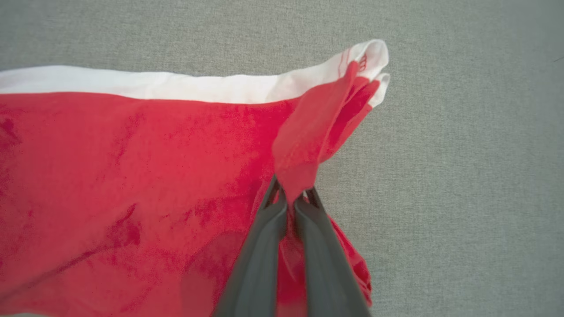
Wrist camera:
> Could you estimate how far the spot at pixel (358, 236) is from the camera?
approx. 170 millimetres
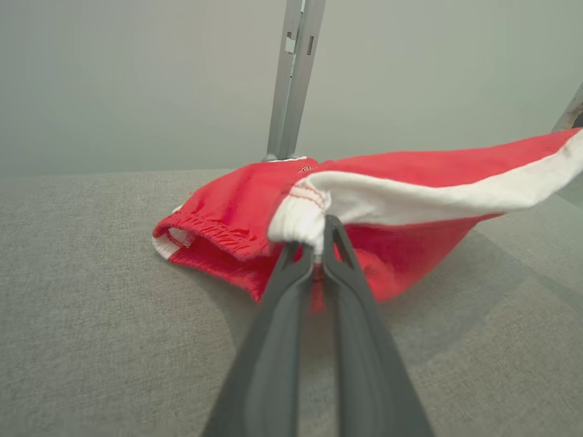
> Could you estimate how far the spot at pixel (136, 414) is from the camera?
approx. 153 millimetres
